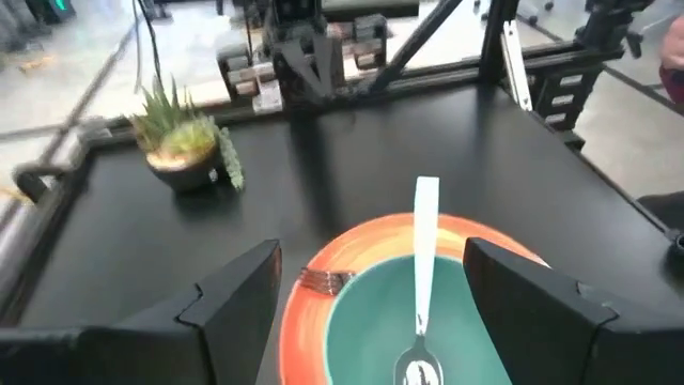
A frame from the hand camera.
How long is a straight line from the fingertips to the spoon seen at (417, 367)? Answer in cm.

21.2 cm away.

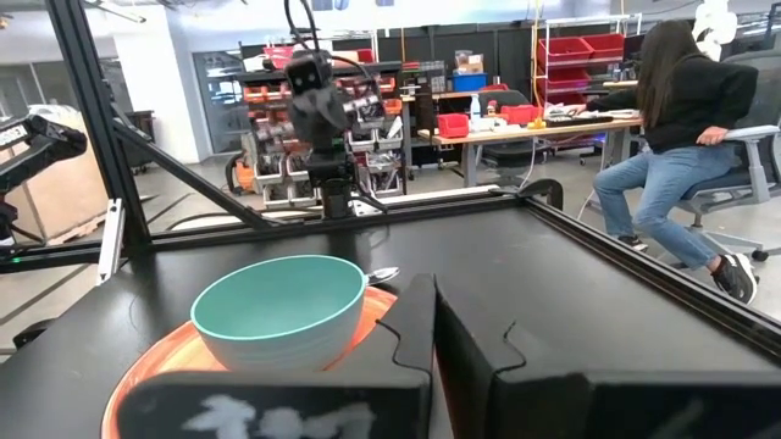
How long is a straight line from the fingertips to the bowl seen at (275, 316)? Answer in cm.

32.3 cm away.

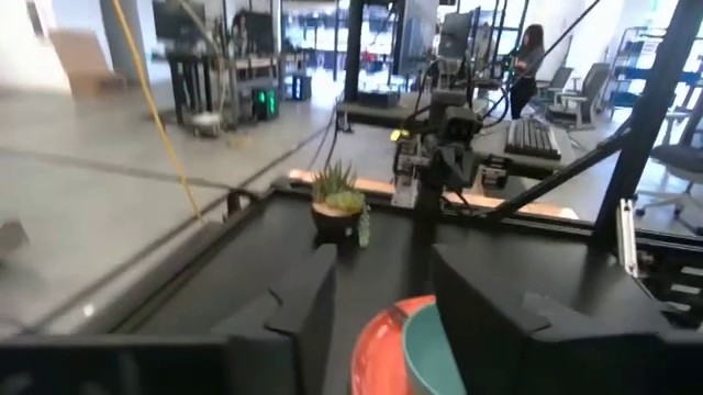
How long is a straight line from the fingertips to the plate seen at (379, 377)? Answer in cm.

32.8 cm away.

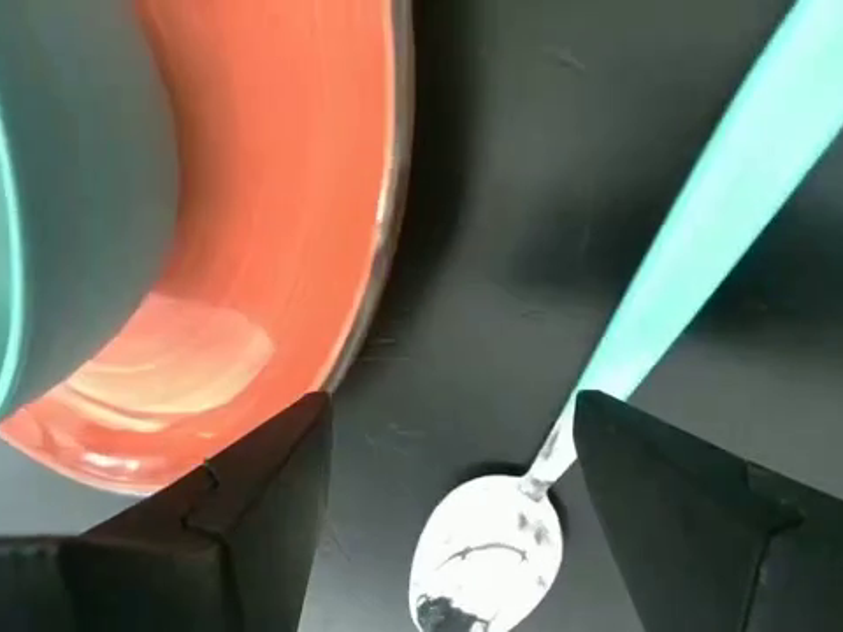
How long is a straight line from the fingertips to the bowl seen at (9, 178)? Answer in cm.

9.5 cm away.

